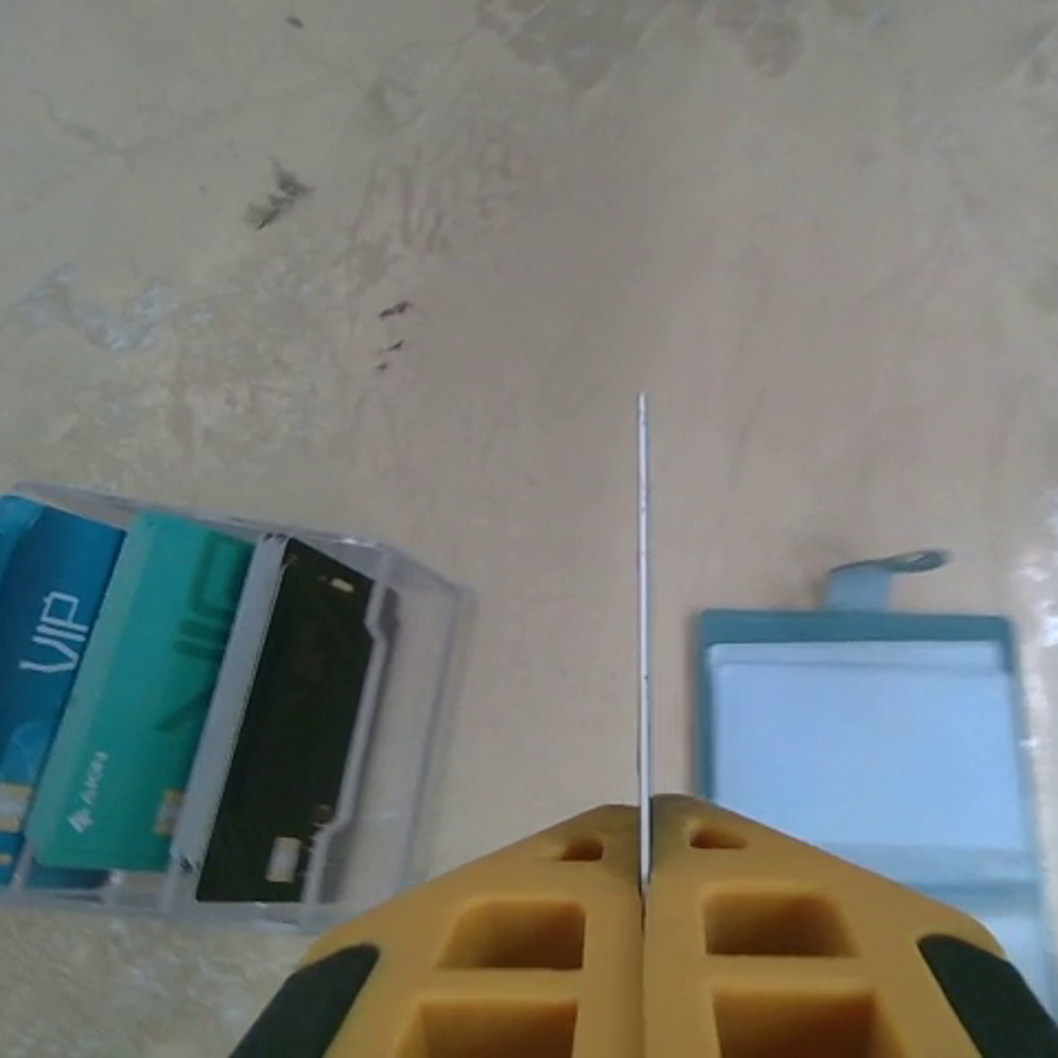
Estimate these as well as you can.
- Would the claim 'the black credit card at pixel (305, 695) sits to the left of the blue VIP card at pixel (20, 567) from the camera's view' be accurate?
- no
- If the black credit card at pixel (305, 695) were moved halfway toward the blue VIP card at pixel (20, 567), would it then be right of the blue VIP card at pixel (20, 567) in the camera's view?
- yes
